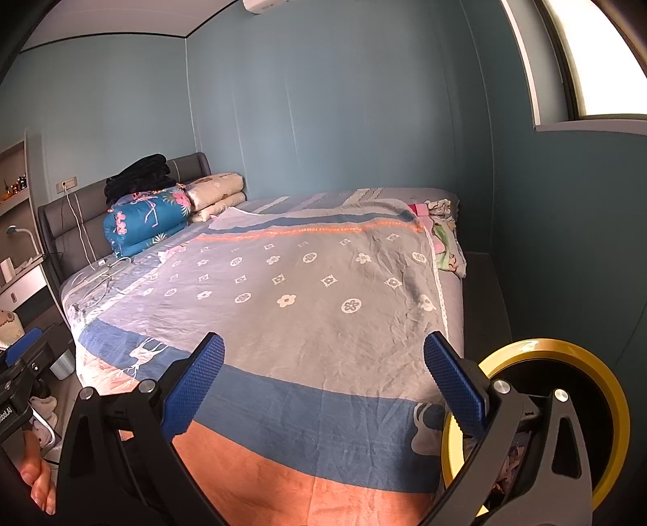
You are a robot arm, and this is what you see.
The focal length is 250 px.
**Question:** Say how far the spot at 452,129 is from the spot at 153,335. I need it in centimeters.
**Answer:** They're about 183.4 cm apart.

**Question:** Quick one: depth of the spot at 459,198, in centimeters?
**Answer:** Roughly 149.2 cm.

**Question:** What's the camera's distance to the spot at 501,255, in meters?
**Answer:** Close to 1.181 m.

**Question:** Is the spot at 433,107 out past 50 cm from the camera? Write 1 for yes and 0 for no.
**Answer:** 1

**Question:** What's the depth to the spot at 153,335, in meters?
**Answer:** About 0.501 m.

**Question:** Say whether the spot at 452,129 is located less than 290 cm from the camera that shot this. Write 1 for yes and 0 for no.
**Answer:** 1

